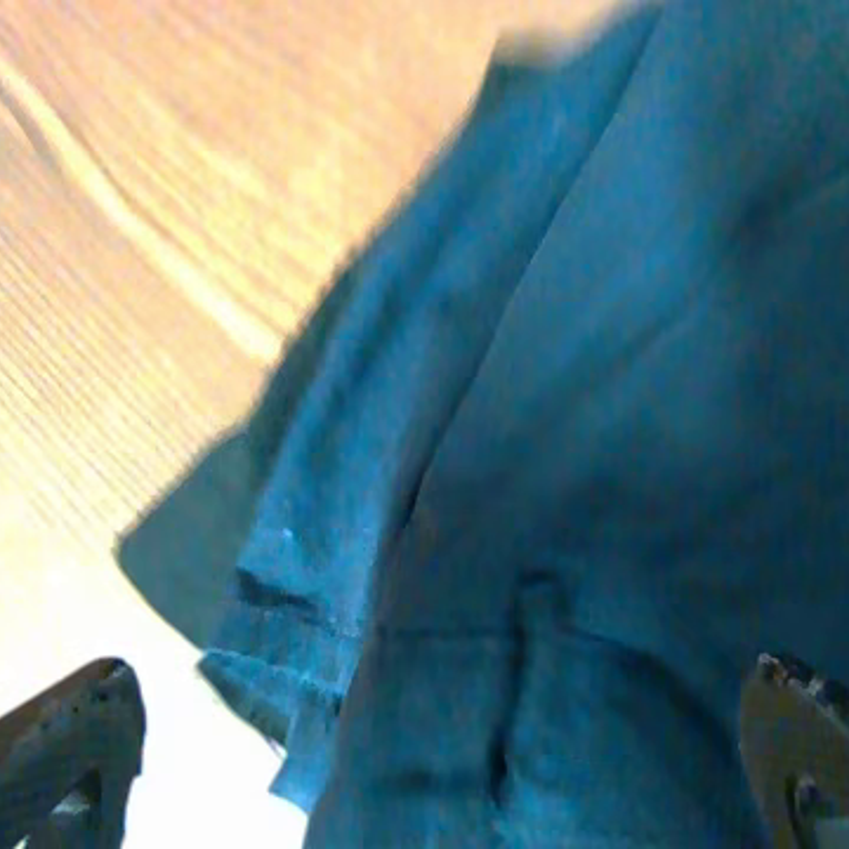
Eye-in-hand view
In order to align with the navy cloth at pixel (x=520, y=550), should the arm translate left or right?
right
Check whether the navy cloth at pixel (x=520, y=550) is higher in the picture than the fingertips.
yes
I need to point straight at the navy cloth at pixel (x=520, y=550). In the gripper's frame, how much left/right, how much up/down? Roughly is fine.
right: 2 centimetres / down: 4 centimetres
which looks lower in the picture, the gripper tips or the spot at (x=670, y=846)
the spot at (x=670, y=846)
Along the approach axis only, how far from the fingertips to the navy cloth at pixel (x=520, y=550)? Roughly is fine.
approx. 8 centimetres
